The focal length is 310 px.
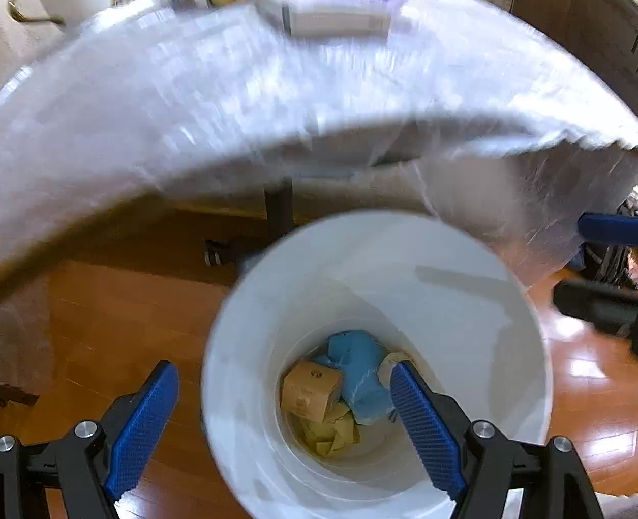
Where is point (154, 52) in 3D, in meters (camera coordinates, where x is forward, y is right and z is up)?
(0.111, -0.074, 0.104)

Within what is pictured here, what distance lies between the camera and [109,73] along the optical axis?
10.3 cm

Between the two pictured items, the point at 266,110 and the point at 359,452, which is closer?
the point at 266,110

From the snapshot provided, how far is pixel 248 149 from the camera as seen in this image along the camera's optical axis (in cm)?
7.6

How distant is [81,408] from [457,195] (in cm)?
137.9

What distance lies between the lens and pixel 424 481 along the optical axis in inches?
9.96

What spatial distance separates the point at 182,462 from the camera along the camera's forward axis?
740 millimetres

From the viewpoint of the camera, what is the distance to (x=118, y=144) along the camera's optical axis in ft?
0.24

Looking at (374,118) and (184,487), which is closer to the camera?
(374,118)

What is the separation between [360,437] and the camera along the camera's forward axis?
0.39m

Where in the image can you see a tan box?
(311, 390)

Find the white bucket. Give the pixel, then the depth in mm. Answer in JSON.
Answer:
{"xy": [376, 382], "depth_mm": 381}

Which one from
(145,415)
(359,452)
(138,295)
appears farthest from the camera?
(138,295)

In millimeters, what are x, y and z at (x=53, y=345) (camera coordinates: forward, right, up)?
(927, -1121, -343)

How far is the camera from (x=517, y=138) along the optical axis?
10.0 cm

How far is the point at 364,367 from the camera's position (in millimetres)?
379

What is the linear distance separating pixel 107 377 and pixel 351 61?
48.85 inches

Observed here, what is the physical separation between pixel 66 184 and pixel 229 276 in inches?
43.08
